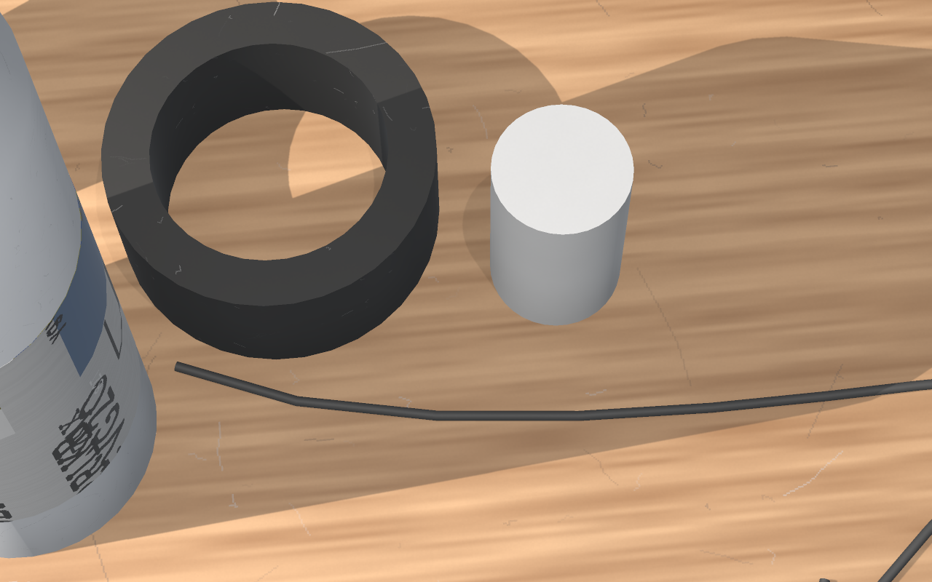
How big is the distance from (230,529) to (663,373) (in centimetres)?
14.9

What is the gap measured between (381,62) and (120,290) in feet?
0.382

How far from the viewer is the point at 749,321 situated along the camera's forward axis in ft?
2.540

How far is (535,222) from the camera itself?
705 mm

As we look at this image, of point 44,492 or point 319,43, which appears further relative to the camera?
point 319,43

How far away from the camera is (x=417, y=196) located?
2.425 feet

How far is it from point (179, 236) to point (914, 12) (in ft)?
0.888

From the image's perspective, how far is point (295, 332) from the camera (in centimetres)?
74.9

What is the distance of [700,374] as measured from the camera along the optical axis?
0.767 metres

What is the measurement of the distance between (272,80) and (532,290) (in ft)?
0.380

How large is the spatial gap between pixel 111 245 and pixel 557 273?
15.7 cm

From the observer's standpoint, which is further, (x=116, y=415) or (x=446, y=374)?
(x=446, y=374)

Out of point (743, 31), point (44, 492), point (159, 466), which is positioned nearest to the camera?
point (44, 492)

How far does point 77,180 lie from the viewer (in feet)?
2.608

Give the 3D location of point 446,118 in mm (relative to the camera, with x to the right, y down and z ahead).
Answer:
(-7, -59, 803)

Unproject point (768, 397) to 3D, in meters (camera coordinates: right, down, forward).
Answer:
(0.098, 0.035, 0.761)

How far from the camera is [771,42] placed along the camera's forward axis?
0.812 metres

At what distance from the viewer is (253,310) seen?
73.0 cm

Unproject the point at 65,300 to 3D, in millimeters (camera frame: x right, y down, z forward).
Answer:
(-105, 2, 613)

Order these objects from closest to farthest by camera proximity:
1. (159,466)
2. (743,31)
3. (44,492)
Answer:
(44,492)
(159,466)
(743,31)

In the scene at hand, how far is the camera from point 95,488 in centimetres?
72.0

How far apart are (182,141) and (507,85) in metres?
0.113
